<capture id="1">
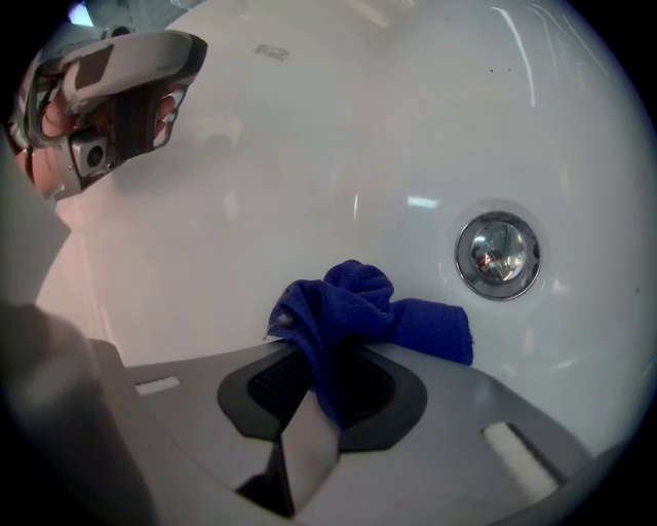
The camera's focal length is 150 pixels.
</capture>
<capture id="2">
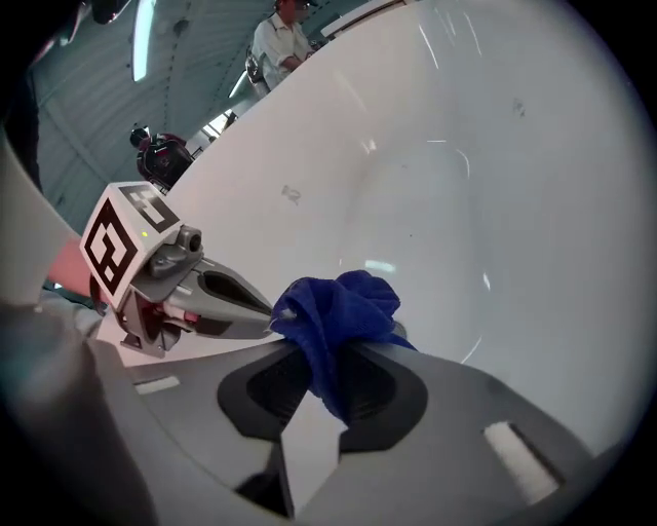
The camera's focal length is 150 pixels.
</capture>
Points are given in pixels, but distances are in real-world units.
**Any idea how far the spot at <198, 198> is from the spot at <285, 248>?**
23.3 cm

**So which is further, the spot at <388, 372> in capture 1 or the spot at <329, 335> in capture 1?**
the spot at <329, 335> in capture 1

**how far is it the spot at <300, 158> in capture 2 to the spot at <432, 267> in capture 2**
47.2 cm

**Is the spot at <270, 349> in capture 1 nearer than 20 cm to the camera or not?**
yep

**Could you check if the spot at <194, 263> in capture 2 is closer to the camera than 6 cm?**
nope

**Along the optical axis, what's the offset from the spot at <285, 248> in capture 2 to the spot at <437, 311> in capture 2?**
-14.0 cm

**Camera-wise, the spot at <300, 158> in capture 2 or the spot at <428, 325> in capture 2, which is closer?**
the spot at <428, 325> in capture 2

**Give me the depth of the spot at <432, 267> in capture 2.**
28.6 cm

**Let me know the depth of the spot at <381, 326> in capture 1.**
9.8 cm

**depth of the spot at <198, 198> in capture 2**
27.3 cm

